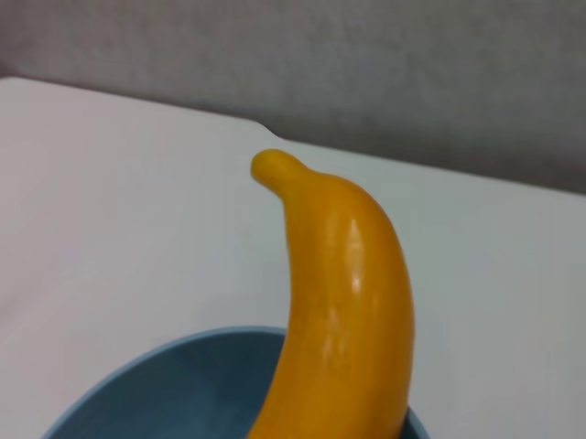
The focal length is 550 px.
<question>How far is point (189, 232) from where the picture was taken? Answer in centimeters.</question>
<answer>about 45.5 cm</answer>
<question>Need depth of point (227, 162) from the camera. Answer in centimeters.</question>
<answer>about 53.5 cm</answer>
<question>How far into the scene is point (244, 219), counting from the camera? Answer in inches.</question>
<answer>about 18.2 in</answer>
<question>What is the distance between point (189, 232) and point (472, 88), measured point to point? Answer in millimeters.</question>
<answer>about 266 mm</answer>
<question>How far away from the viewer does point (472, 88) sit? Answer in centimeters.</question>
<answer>about 47.2 cm</answer>
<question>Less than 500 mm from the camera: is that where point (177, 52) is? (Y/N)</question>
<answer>N</answer>
